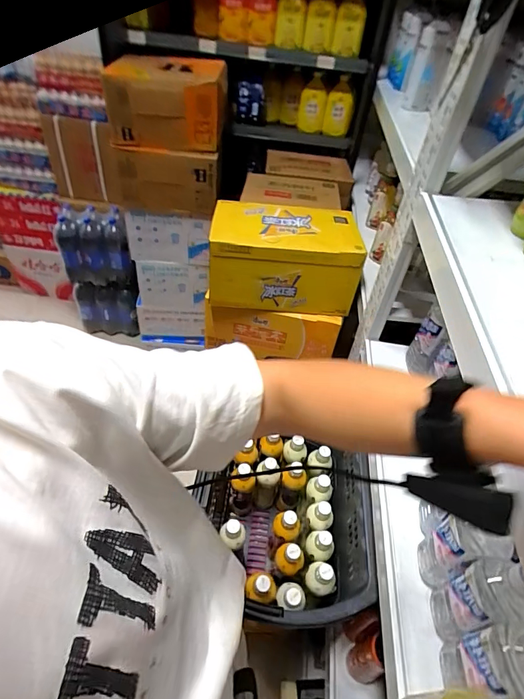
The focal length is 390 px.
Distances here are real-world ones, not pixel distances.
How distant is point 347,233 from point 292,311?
0.261 meters

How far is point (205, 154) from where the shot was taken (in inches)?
50.90

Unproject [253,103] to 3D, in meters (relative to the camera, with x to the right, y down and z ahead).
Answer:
(-0.031, -0.922, 1.479)

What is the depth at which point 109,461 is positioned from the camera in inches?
10.71

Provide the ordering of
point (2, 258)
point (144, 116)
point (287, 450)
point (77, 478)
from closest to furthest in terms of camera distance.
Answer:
point (77, 478) → point (287, 450) → point (144, 116) → point (2, 258)

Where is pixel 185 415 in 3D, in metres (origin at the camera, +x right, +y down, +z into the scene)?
(-0.056, 0.048, 0.286)

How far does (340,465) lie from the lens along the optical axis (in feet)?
3.256

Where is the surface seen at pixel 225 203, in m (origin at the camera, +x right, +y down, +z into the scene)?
(-0.103, -0.415, 1.120)

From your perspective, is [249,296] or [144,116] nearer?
[249,296]

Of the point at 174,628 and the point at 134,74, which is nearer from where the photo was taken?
the point at 174,628

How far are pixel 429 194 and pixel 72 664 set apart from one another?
0.765 m

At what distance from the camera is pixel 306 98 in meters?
1.497

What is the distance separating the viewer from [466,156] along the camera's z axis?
3.702 feet

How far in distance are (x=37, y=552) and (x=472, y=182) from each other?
0.824m

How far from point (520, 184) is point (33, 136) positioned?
1.904 meters

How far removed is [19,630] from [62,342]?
151 millimetres

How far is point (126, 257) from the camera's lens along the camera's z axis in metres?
1.778

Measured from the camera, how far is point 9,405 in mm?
210

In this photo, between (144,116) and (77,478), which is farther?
(144,116)

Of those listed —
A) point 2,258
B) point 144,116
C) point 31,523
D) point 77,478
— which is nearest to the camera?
point 31,523

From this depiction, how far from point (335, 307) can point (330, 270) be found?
12.2 cm

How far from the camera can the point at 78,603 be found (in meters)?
0.198

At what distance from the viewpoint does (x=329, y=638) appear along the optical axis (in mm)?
877
